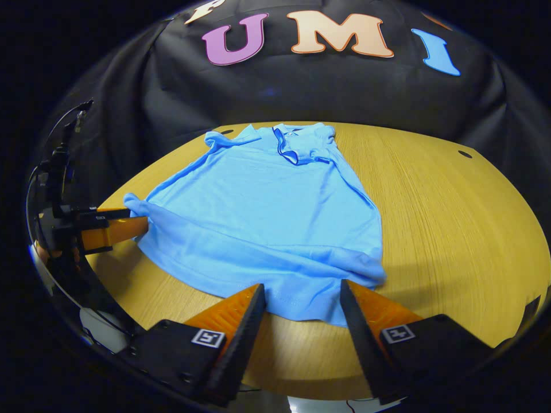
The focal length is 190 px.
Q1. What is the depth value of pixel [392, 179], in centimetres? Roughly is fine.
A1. It's about 25 centimetres away.

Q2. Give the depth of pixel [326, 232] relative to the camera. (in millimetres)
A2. The depth is 196 millimetres.

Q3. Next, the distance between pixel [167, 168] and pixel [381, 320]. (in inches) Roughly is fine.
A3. My estimate is 21 inches.

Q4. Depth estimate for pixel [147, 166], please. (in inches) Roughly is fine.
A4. The depth is 29 inches.

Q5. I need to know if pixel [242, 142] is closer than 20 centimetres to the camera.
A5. no

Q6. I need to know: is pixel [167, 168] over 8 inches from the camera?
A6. yes

